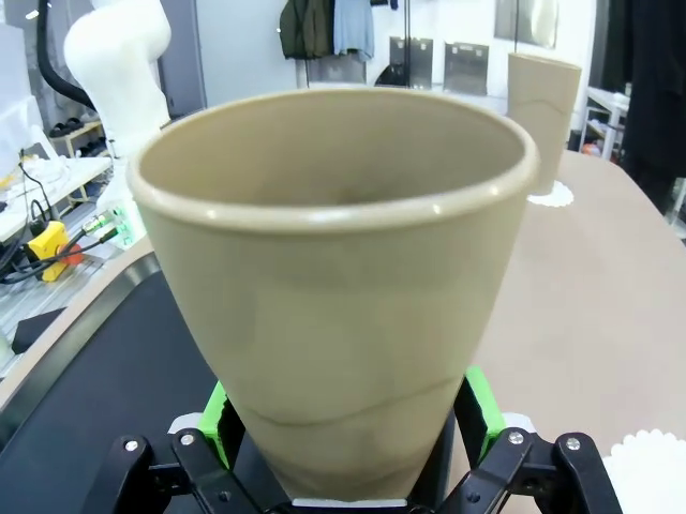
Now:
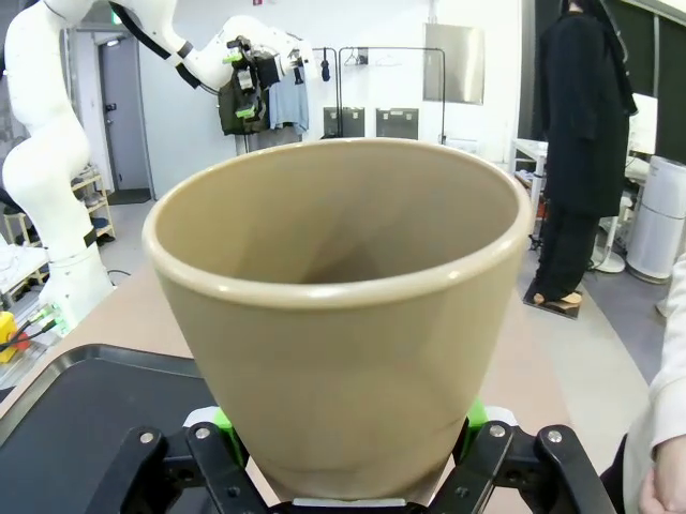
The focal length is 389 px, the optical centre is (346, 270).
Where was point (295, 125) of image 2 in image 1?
[360, 52]
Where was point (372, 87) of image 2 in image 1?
[441, 18]
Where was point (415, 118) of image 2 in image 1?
[485, 55]
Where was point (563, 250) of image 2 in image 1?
hidden
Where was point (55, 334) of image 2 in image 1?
[115, 246]
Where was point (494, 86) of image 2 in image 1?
[567, 31]
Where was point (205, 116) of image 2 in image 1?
[264, 39]
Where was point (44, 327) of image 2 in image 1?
[102, 237]
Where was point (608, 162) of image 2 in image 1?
out of view
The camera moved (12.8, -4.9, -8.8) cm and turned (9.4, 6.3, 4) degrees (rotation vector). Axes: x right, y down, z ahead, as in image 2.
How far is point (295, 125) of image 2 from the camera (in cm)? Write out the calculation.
Same point in image 1: (360, 52)
Lens distortion: too large to triangulate
Estimated depth: about 359.0 cm
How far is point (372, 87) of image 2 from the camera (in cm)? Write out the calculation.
Same point in image 1: (441, 18)
Lens distortion: too large to triangulate
Estimated depth: about 346.8 cm
